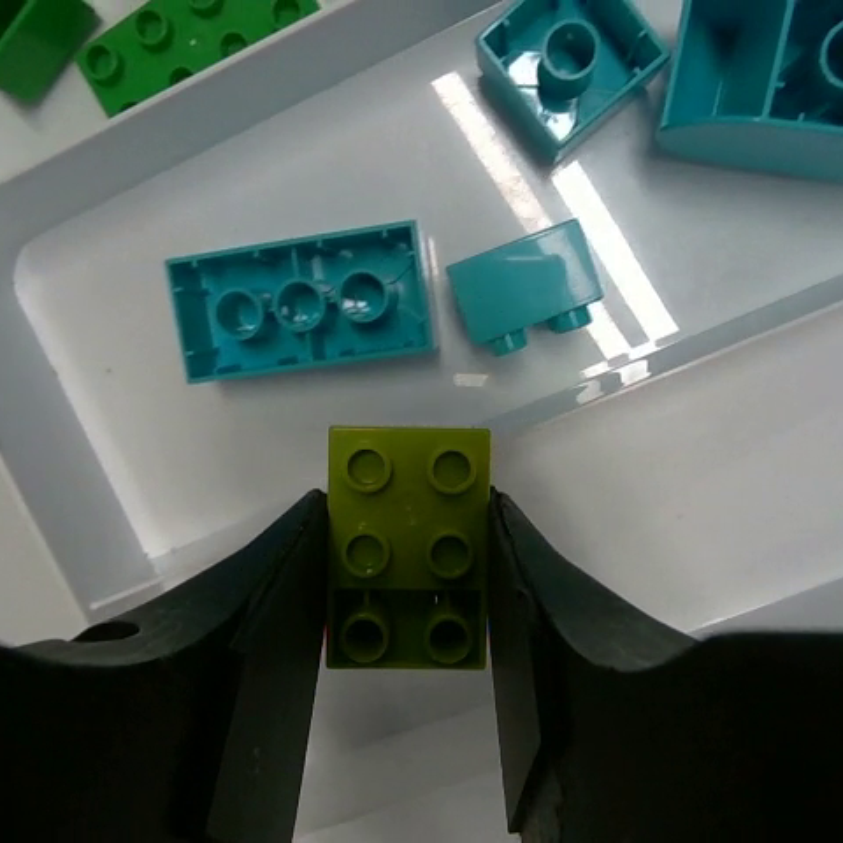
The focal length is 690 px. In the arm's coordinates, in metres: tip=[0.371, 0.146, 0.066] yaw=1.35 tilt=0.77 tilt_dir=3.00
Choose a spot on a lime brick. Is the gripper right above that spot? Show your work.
Lime brick: pixel (410, 487)
Going straight down, the gripper lands at: (410, 508)
Gap right in the image ≈ 0.000 m
Gap up in the image ≈ 0.007 m
Image right, in the arm's axes = (cos(yaw), sin(yaw)) = (cos(1.35), sin(1.35)) = (0.219, 0.976)
Image up, in the arm's axes = (-sin(yaw), cos(yaw)) = (-0.976, 0.219)
Move = gap right * image right + gap up * image up = 0.000 * (0.219, 0.976) + 0.007 * (-0.976, 0.219) = (-0.007, 0.002) m
New position = tip + move = (0.371, 0.146) + (-0.007, 0.002) = (0.364, 0.148) m
Length of the move = sqrt((-0.007)^2 + 0.002^2) = 0.007 m
Lined up (within 0.02 m)? 0.007 < 0.02, so yes
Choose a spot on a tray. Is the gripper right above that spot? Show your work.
Tray: pixel (148, 473)
Going straight down, the gripper lands at: (410, 508)
Gap right in the image ≈ -0.084 m
Gap up in the image ≈ -0.004 m
Image right, in the arm's axes = (cos(yaw), sin(yaw)) = (cos(1.35), sin(1.35)) = (0.219, 0.976)
Image up, in the arm's axes = (-sin(yaw), cos(yaw)) = (-0.976, 0.219)
Move = gap right * image right + gap up * image up = -0.084 * (0.219, 0.976) + (-0.004) * (-0.976, 0.219) = (-0.014, -0.083) m
New position = tip + move = (0.371, 0.146) + (-0.014, -0.083) = (0.357, 0.063) m
Length of the move = sqrt((-0.014)^2 + (-0.083)^2) = 0.084 m
Lined up (within 0.02 m)? 0.084 >= 0.02, so no
